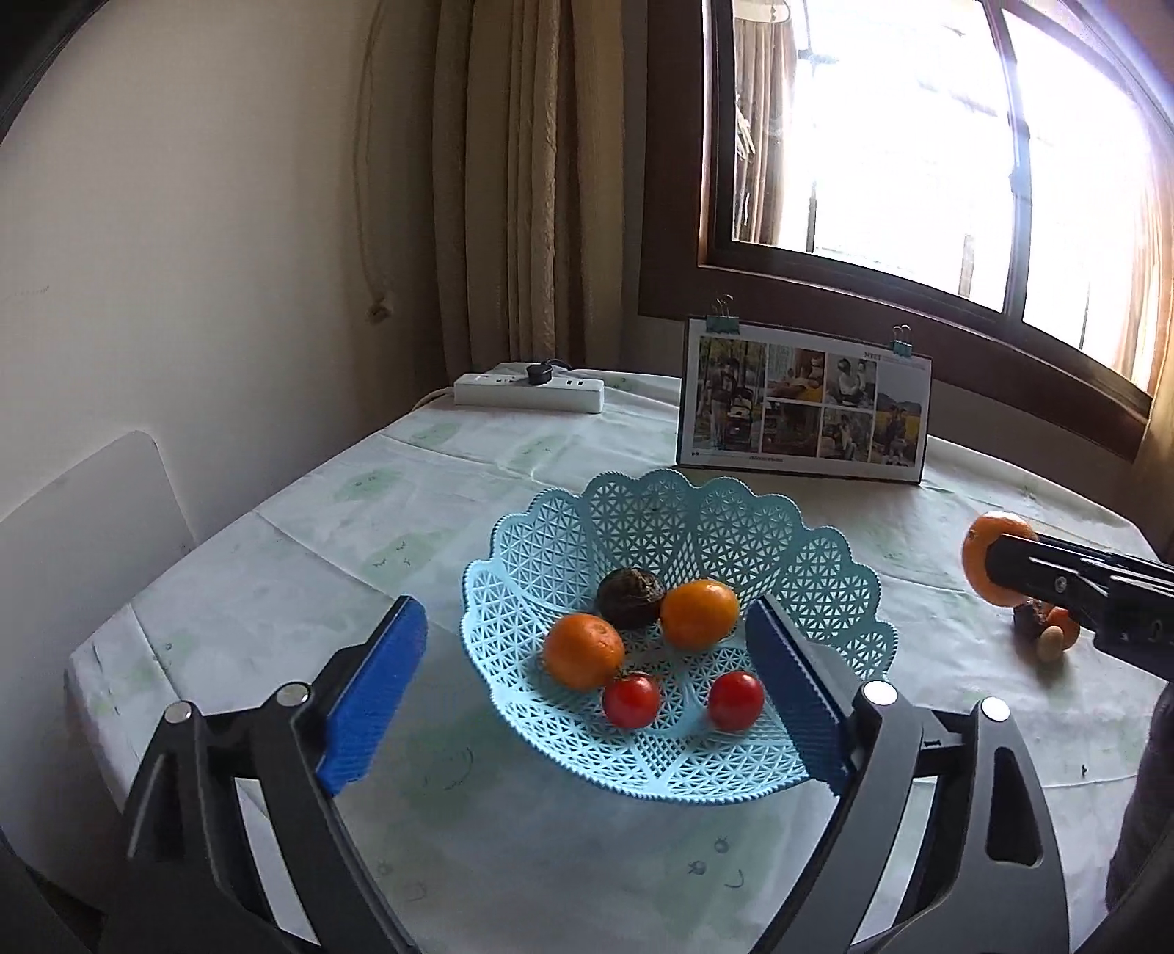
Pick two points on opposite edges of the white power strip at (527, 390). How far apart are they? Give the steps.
Actual size ≈ 19.0 cm
Opposite edges: (453, 386), (603, 395)
Apparent size = √((603 - 453)² + (395 - 386)²) = 150 px
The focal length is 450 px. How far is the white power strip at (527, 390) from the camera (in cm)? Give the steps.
Distance from the camera = focal length × actual size / apparent size = 450 × 19.0 / 150 = 57.0 cm
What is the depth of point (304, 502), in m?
0.354
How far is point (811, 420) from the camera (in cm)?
40.9
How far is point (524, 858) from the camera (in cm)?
13.7
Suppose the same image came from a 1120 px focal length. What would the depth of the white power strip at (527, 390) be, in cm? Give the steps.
Distance from the camera = focal length × actual size / apparent size = 1120 × 19.0 / 150 = 141.9 cm
